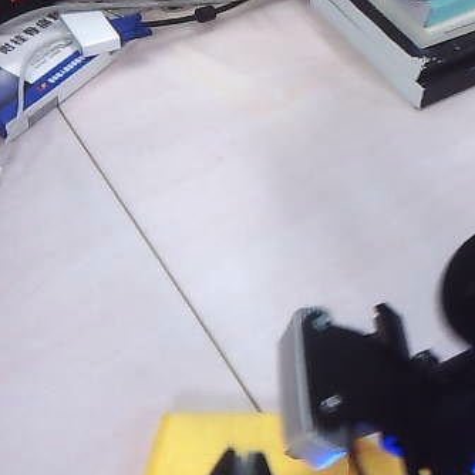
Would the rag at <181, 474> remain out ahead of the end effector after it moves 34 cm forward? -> No.
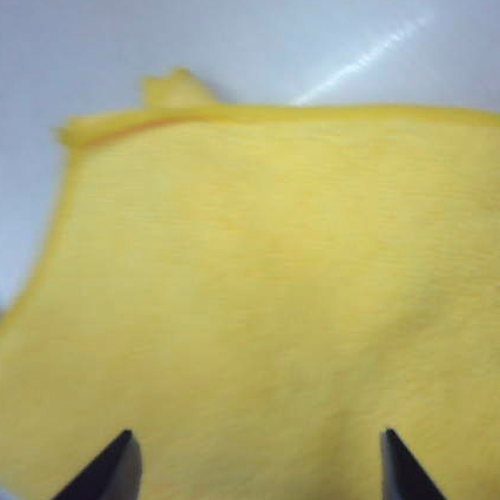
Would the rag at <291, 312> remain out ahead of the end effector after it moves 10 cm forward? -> No.
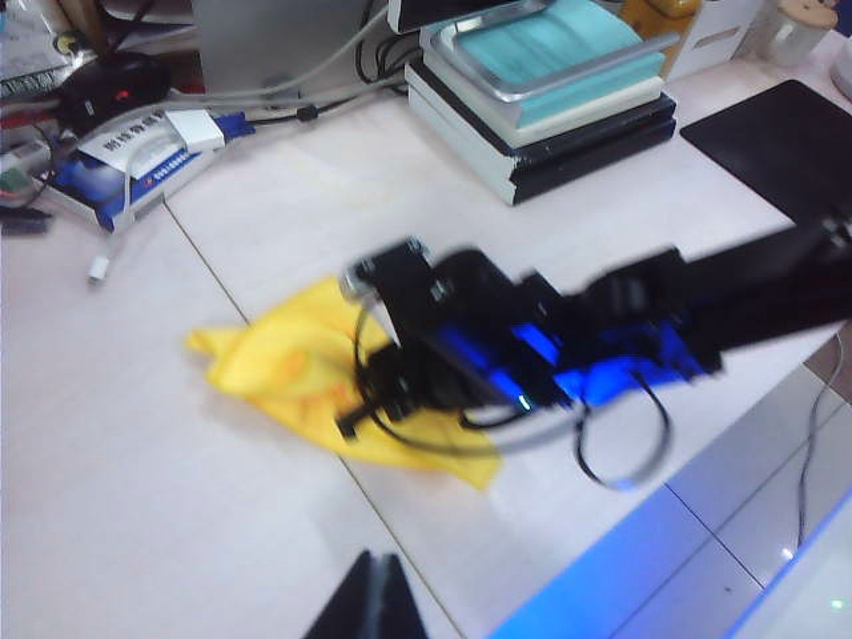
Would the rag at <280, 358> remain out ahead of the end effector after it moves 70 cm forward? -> No.
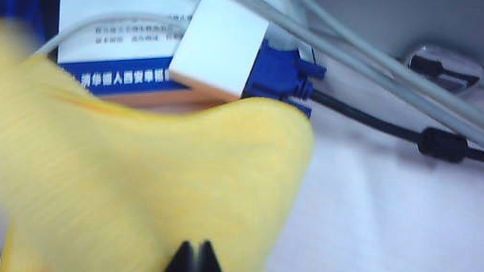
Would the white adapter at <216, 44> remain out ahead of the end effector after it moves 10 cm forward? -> Yes.
